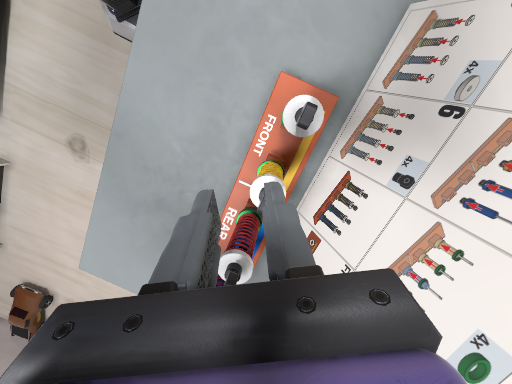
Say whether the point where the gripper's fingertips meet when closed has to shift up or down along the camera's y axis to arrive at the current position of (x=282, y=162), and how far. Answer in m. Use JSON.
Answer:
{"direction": "up", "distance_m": 0.051}

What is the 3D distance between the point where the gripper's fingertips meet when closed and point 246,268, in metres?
0.109

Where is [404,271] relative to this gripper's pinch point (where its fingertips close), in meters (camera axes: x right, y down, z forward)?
(0.157, 0.071, 0.082)

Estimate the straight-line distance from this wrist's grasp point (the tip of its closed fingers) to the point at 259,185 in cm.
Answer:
8.6

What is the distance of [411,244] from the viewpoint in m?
0.235

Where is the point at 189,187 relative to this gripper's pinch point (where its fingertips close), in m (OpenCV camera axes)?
(-0.105, -0.016, 0.251)

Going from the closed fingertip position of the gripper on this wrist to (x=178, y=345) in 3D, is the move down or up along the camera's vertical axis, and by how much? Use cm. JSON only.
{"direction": "down", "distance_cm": 2.6}

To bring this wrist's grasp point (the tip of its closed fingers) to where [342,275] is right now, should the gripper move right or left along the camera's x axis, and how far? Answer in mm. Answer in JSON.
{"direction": "right", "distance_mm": 33}

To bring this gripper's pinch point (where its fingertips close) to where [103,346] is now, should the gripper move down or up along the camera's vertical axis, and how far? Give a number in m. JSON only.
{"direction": "down", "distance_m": 0.027}

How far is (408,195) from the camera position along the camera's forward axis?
0.248m

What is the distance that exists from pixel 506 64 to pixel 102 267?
646 millimetres

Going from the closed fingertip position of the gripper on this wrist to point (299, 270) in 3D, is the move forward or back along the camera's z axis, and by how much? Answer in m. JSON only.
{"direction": "back", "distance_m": 0.075}

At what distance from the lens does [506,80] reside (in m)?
0.202

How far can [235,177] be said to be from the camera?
1.284 ft

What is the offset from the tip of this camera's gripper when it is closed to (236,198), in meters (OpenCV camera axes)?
(-0.023, 0.002, 0.234)

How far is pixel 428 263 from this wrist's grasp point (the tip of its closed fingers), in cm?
19.2

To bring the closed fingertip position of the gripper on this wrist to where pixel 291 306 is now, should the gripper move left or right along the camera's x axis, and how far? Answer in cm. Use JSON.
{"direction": "right", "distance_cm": 1.8}

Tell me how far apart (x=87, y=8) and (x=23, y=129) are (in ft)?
2.406

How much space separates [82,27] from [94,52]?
0.112m

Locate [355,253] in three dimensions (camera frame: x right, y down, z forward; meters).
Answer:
(0.120, 0.074, 0.283)
